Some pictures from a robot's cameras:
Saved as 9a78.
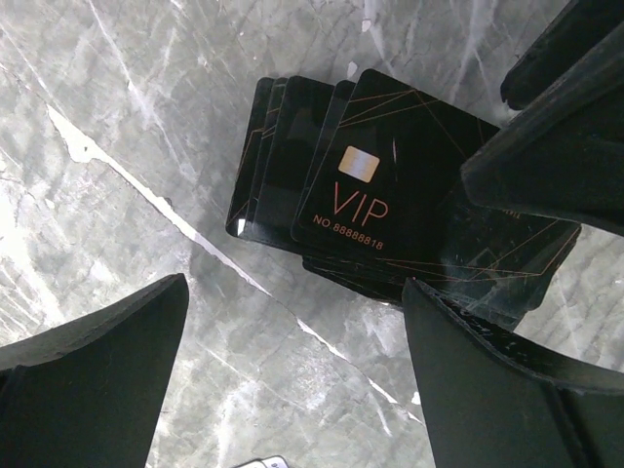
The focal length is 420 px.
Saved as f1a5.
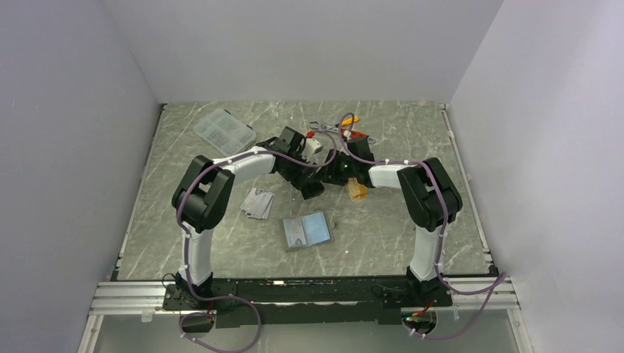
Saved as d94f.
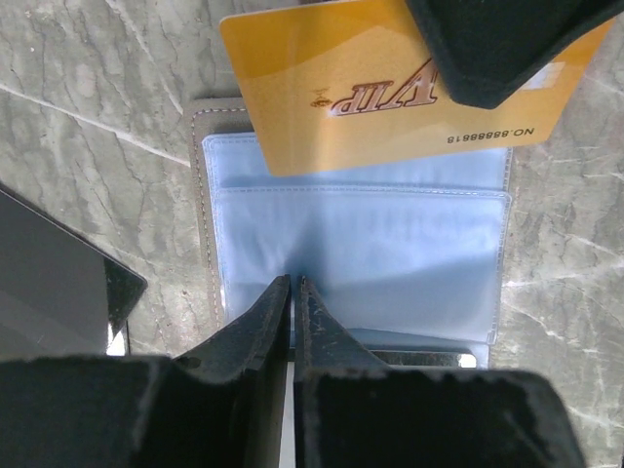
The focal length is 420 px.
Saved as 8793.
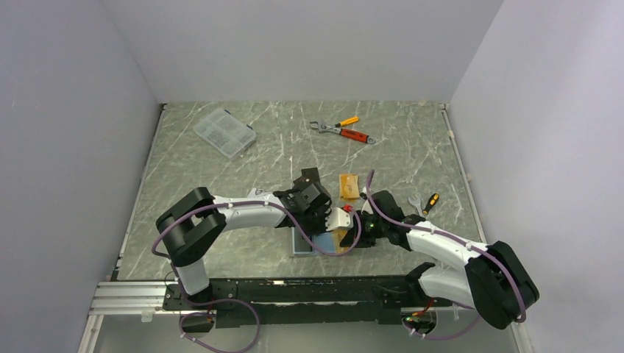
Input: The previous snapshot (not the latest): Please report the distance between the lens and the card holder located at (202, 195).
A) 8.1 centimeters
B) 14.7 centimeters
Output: B
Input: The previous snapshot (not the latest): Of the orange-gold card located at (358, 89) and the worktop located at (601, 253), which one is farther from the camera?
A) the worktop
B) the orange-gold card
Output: A
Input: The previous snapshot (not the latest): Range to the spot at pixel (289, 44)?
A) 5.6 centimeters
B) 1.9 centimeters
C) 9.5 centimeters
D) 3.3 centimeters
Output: C
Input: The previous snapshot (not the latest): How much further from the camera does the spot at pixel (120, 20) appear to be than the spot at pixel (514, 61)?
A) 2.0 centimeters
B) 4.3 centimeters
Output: B
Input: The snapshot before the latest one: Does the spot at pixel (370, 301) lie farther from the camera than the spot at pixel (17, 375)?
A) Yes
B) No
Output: A
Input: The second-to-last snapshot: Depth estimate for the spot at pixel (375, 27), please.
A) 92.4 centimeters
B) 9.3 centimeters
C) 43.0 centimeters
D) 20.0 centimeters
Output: B
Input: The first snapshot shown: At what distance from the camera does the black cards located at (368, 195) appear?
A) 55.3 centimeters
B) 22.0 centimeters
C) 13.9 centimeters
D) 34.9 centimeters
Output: C
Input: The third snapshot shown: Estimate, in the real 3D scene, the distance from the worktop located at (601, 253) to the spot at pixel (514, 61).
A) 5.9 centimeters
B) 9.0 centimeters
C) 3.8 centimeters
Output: B
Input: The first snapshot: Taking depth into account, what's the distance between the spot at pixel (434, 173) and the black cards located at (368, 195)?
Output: 2.2 centimeters
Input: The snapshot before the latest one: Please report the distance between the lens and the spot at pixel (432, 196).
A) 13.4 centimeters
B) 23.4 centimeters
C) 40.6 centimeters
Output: A
